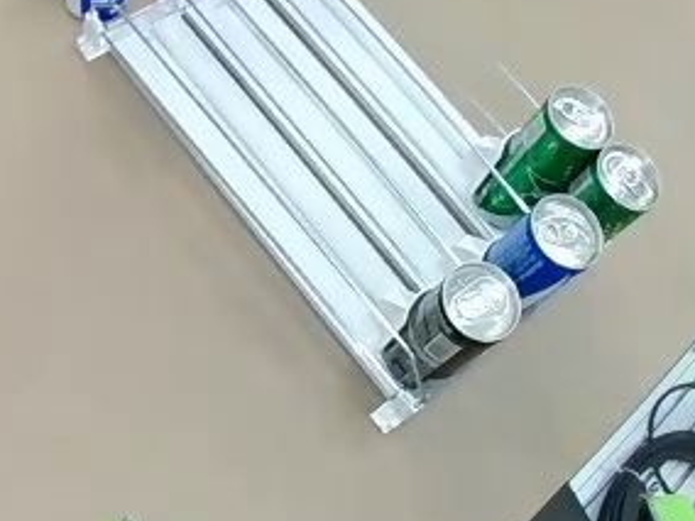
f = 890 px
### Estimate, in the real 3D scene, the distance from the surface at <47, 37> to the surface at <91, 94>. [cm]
6.4 centimeters

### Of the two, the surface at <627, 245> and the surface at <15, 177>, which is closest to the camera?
the surface at <15, 177>

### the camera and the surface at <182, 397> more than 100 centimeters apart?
no

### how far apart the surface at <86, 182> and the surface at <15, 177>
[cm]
5.2 centimeters

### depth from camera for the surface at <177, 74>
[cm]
67.2 centimeters

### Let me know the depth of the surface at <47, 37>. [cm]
65.9 centimeters

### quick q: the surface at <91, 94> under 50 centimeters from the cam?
no

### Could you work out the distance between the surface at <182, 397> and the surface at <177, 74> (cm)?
25.4 centimeters

